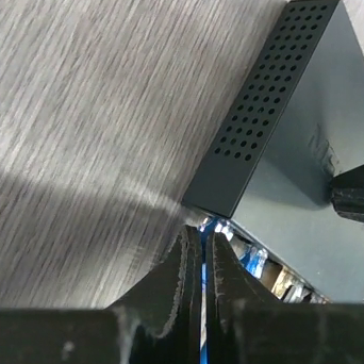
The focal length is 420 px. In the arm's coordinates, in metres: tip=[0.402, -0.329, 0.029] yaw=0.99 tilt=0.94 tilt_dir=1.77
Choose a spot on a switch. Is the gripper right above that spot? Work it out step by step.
Switch: at (295, 164)
Going straight down, the gripper lands at: (174, 226)
Error right in the image ≈ 0.042 m
Error up in the image ≈ 0.022 m
Image right, in the arm's axes = (cos(yaw), sin(yaw)) = (cos(0.99), sin(0.99)) = (0.549, 0.836)
Image up, in the arm's axes = (-sin(yaw), cos(yaw)) = (-0.836, 0.549)
Move = error right × image right + error up × image up = 0.042 × (0.549, 0.836) + 0.022 × (-0.836, 0.549) = (0.005, 0.047) m
New position = tip + move = (0.402, -0.329) + (0.005, 0.047) = (0.407, -0.282) m
Length of the move = √(0.005² + 0.047²) = 0.047 m
Lined up (within 0.02 m)? 0.047 ≥ 0.02, so no
